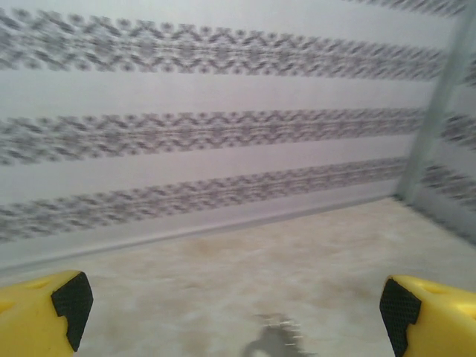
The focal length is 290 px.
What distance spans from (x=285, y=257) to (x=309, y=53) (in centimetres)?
38.4

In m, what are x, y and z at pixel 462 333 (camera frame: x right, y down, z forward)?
(0.050, 0.033, 0.063)

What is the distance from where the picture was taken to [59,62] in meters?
0.395

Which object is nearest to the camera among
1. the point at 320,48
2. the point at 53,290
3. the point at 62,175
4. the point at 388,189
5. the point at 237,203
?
the point at 53,290

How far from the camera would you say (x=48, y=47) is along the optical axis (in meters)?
0.383

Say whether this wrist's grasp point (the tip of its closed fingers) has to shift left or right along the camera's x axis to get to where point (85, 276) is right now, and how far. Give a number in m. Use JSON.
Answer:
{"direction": "left", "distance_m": 0.047}

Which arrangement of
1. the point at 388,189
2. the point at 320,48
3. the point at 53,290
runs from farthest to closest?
the point at 388,189, the point at 320,48, the point at 53,290

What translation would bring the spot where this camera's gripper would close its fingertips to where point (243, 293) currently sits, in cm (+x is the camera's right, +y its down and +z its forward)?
(1.6, 14.5, 37.2)

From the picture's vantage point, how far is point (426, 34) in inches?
25.08

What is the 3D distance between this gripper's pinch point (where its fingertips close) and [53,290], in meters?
0.052

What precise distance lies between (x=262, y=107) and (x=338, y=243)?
315 millimetres

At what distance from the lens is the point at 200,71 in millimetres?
480

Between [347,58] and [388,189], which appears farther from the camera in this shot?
[388,189]

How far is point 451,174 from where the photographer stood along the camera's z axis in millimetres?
731

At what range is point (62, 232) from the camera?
50.2cm

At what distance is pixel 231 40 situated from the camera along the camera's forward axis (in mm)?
477

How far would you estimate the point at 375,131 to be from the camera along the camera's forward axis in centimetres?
71.0

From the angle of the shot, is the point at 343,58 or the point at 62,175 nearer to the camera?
the point at 62,175

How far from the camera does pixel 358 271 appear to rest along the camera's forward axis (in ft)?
1.738

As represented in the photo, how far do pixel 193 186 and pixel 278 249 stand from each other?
0.675 feet

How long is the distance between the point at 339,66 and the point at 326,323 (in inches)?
18.63

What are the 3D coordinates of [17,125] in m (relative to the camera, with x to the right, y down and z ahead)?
(-0.304, -0.077, 0.408)

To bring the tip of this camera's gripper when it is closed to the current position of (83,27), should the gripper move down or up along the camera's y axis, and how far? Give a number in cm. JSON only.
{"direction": "up", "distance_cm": 24.1}

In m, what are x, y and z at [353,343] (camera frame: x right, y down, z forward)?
(0.168, 0.227, 0.403)

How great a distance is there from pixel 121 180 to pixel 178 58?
224 millimetres

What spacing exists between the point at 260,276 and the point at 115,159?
0.313 m

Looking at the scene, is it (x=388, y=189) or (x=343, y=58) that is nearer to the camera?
(x=343, y=58)
